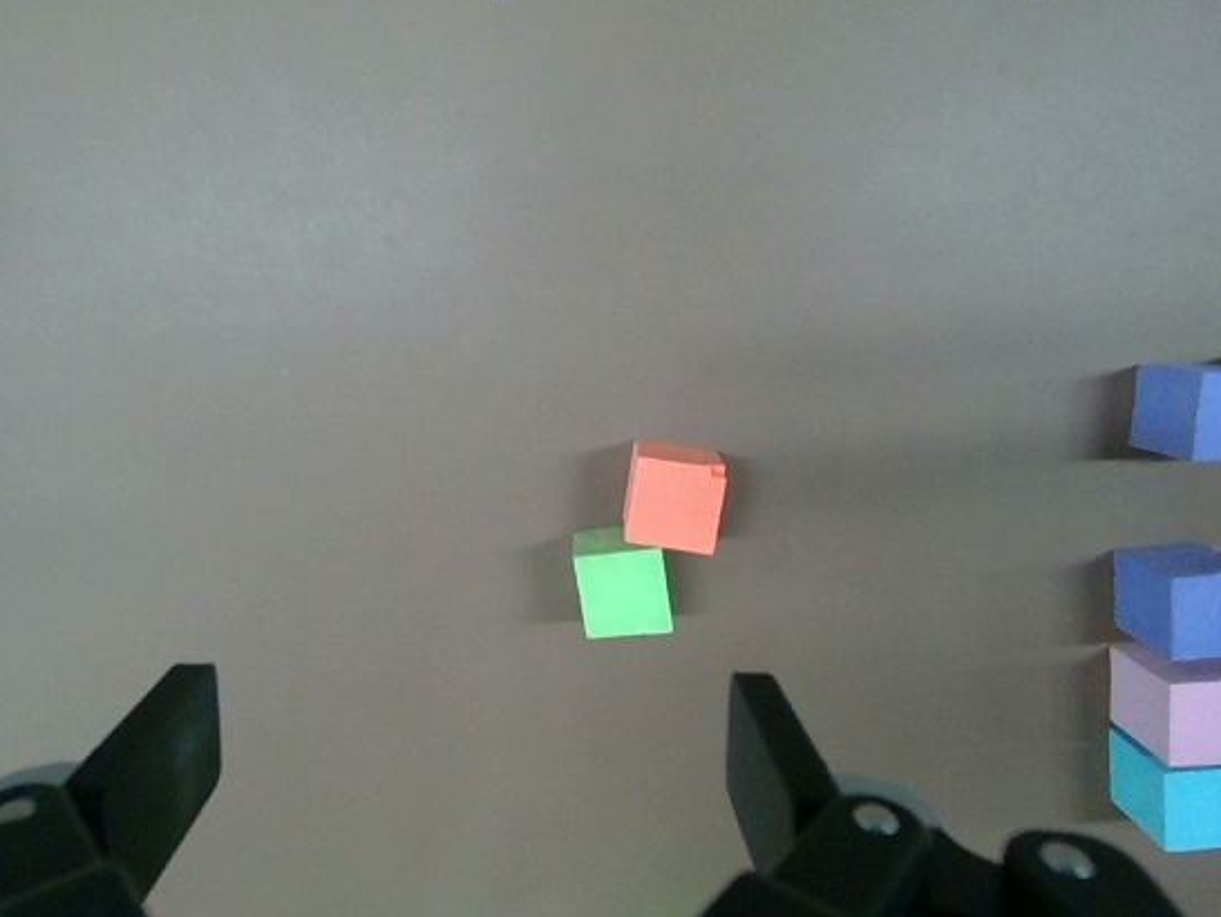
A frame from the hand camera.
the depth at the pink cube seen at [1177, 710]?
=> The depth is 22.7 inches.
Is the green cube seen at [620, 575]'s width under 1 inch?
=> no
